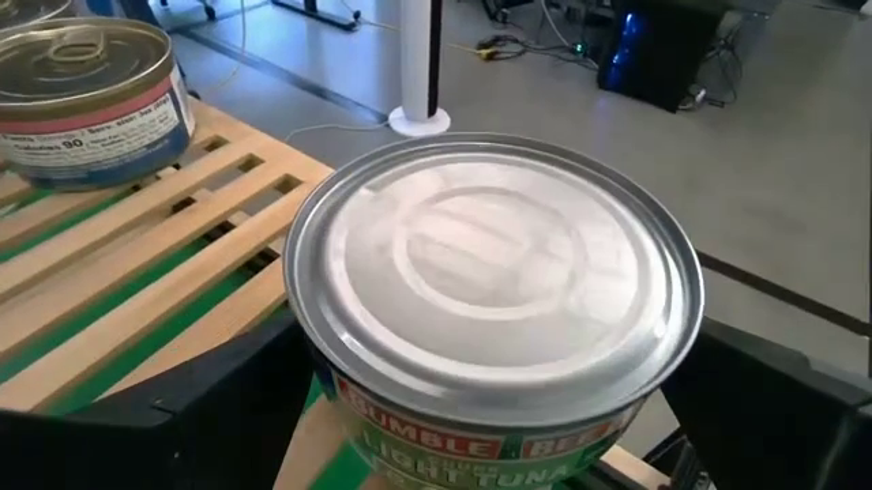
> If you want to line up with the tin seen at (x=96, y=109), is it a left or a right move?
Left for the tin seen at (x=96, y=109).
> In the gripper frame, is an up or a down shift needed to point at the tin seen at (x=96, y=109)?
It's up.
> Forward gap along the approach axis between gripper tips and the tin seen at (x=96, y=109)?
0.09 m.
